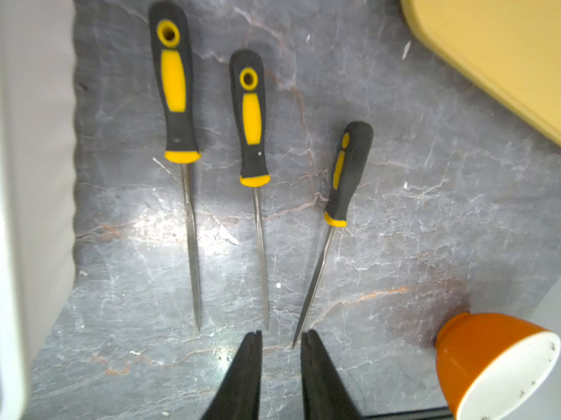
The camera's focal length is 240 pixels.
1. How far must the end effector move forward until its tips are level with the black-and-yellow handle at pixel x=169, y=31 (centimetres)?
Roughly 5.7 cm
2. Distance between end-effector fingertips and the black handle at pixel x=247, y=70 (centimetres)?
Roughly 11.1 cm
3. Does the orange bowl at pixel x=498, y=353 appear on the left or right relative to the tool tip?
Right
4. how much do we translate the arm in the plane normal to the approach direction to target the black-and-yellow handle at pixel x=169, y=31
I need it in centimetres.
Left by 4.8 cm, up by 10.5 cm
5. Need the vertical delta between the gripper's pointing axis and the orange bowl in tool coordinates. I need it in centimetres.
Down by 10.3 cm
